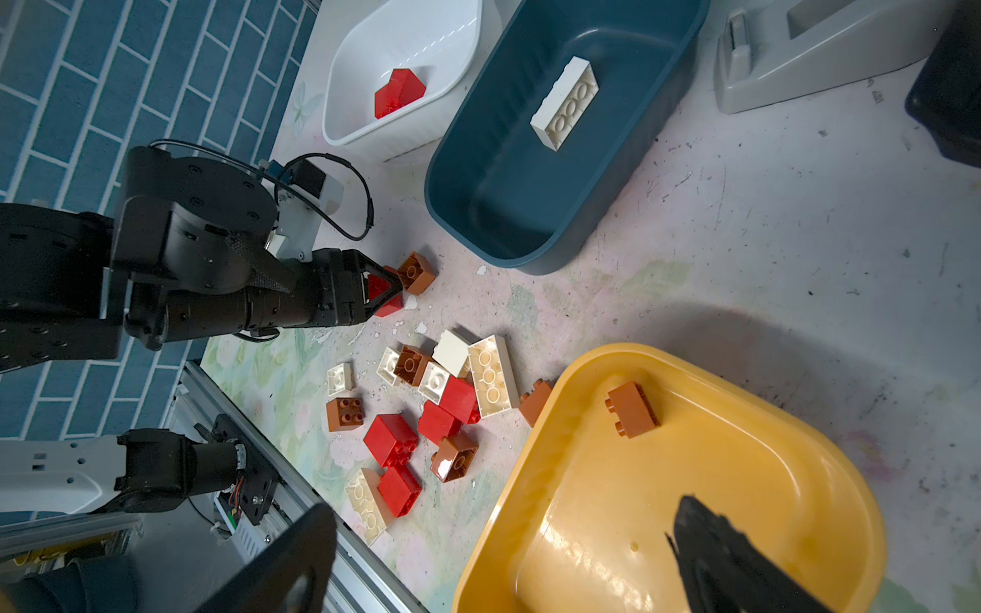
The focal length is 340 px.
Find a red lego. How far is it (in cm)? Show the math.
Location: (390, 439)
Edges: (374, 420), (407, 460)
Size in pixels = sqrt((407 - 374)^2 + (460 - 420)^2) = 52 px
True size ≈ 5.2 cm
Depth = focal length * true size / size in pixels = 340 * 5.2 / 52 = 34.0 cm
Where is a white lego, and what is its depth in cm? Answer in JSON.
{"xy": [570, 96], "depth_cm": 31.4}
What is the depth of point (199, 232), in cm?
19.8
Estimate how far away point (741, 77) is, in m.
0.242
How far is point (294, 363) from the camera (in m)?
0.498
